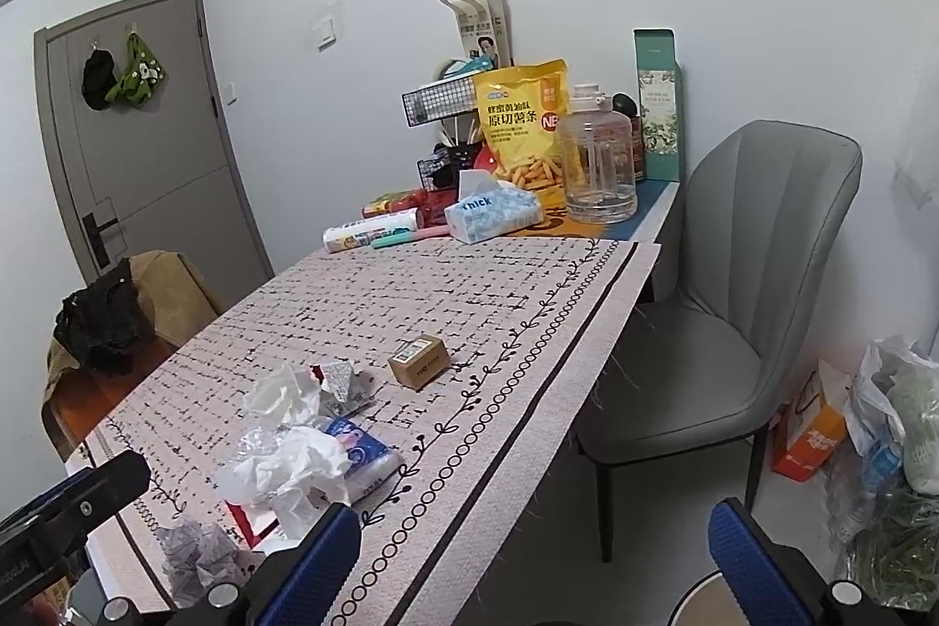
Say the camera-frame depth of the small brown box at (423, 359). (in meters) about 0.377 meters
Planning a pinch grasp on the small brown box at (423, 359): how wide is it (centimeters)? about 5.2 centimeters
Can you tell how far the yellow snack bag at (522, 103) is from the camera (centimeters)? about 70.5 centimeters
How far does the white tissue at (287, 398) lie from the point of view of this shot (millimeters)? about 316 millimeters
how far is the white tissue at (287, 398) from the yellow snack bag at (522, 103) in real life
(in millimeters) about 676 millimeters
